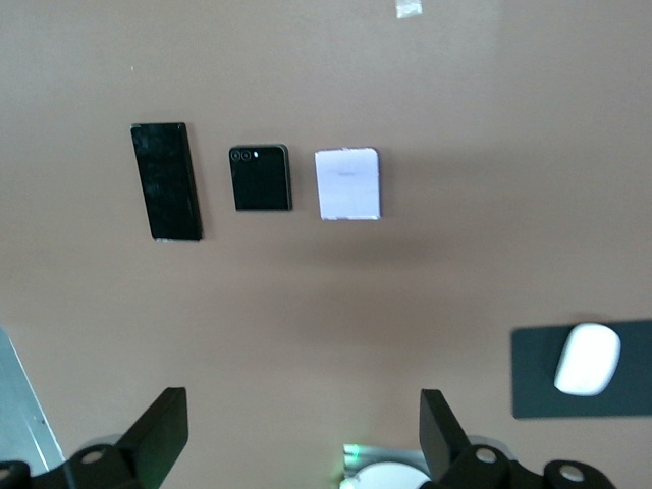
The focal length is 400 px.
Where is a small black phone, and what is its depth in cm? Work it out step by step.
Pixel: (262, 177)
Edge pixels: (259, 146), (262, 210)
Span in pixels = sqrt((262 - 259)^2 + (210 - 146)^2) = 64 px
Physical span: about 8.1 cm
Depth = focal length * physical span / span in pixels = 400 * 8.1 / 64 = 50.6 cm
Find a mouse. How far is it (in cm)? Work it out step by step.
Pixel: (588, 359)
Edge pixels: (563, 352), (615, 369)
Span in pixels = sqrt((615 - 563)^2 + (369 - 352)^2) = 55 px
Physical span: about 6.8 cm
Depth = focal length * physical span / span in pixels = 400 * 6.8 / 55 = 49.5 cm
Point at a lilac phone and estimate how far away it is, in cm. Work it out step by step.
Pixel: (347, 183)
Edge pixels: (347, 148), (349, 219)
Span in pixels = sqrt((349 - 347)^2 + (219 - 148)^2) = 71 px
Physical span: about 8.7 cm
Depth = focal length * physical span / span in pixels = 400 * 8.7 / 71 = 49.0 cm
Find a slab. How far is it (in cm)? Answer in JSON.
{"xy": [166, 182], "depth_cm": 51.5}
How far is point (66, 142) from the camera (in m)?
0.523
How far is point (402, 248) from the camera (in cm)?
51.1
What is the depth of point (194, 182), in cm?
51.8
